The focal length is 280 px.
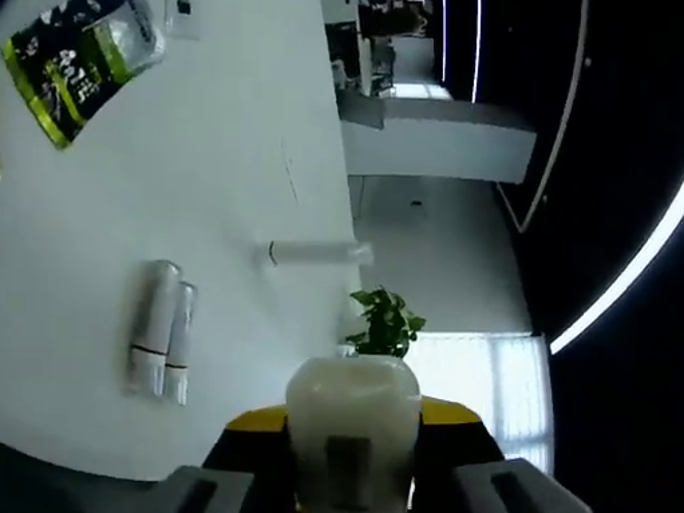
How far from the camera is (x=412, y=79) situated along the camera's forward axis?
5113 mm

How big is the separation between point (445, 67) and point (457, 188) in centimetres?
294.7

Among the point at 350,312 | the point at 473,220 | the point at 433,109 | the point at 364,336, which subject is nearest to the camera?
the point at 364,336

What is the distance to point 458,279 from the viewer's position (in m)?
2.95

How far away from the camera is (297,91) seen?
58.4 cm

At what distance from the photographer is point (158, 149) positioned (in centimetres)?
22.0

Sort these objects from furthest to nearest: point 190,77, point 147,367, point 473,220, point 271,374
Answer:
point 473,220 > point 271,374 > point 190,77 > point 147,367

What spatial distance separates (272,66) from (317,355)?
778 mm

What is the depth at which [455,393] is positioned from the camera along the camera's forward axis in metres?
2.27

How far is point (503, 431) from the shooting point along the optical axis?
194.2 cm

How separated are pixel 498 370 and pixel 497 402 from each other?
1.099 feet

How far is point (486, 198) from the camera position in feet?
12.02

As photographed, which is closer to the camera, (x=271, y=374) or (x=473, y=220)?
(x=271, y=374)

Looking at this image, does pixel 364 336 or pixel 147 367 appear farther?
pixel 364 336

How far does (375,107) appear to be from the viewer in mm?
2019

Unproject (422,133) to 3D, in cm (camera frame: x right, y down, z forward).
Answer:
(82.1, -129.2, 266.4)

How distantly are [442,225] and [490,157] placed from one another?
108.1 centimetres

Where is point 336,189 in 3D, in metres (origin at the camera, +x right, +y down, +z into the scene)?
(-0.022, -0.259, 1.075)

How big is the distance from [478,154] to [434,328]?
1945mm

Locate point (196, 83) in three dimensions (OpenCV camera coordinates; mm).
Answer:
(-171, -204, 252)

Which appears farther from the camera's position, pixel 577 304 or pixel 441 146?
pixel 441 146

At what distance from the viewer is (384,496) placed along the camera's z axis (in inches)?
2.58

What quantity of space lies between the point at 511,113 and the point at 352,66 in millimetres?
1952
